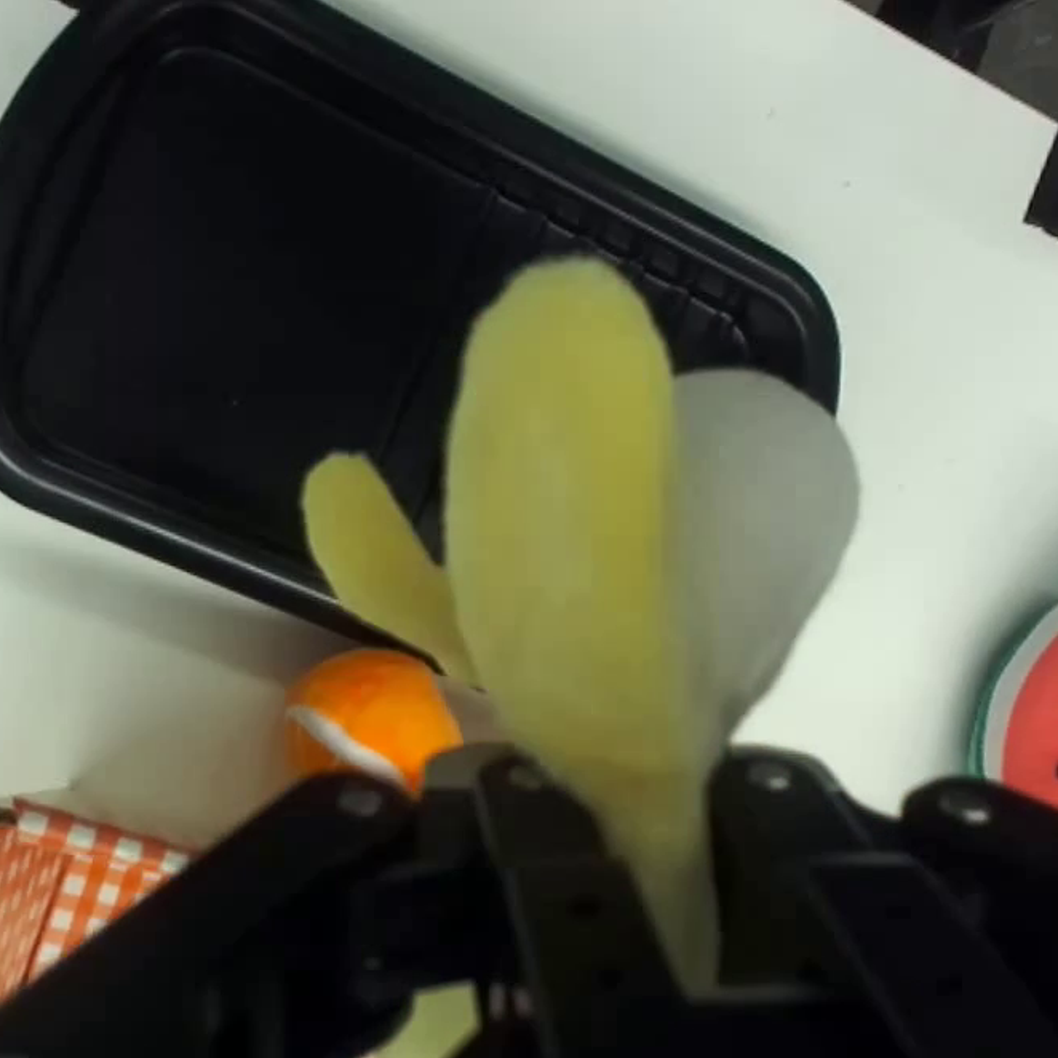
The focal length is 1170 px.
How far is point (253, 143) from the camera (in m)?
0.33
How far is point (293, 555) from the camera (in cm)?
33.9
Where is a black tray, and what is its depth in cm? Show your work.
Pixel: (258, 211)
Edge pixels: (243, 590), (503, 104)
Size in pixels = sqrt((503 - 243)^2 + (590 - 104)^2) = 551 px
True size ≈ 15.2 cm
Depth = focal length * true size / size in pixels = 1170 * 15.2 / 551 = 32.3 cm
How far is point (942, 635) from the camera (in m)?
0.41
